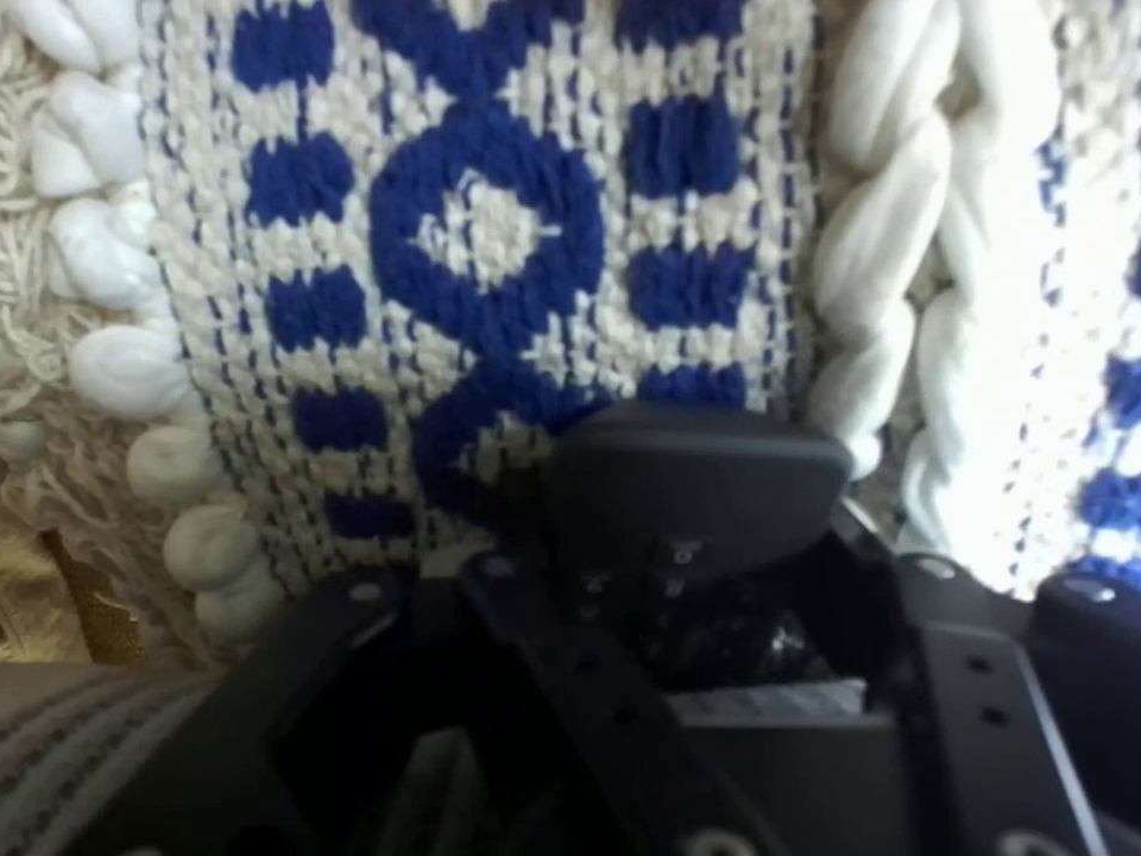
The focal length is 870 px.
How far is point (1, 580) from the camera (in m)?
0.353
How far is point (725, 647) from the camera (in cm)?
15.3
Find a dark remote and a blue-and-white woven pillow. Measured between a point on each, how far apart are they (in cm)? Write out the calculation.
Dark remote: pixel (701, 476), depth ≈ 13.5 cm
Blue-and-white woven pillow: pixel (487, 227), depth ≈ 14.6 cm
Gap in the image plane ≈ 5.3 cm
Depth gap = 14.6 - 13.5 = 1.1 cm
Total distance = √(gap in the image plane² + depth gap²) = √(5.3² + 1.1²) = 5.4 cm
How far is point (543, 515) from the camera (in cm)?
14.3
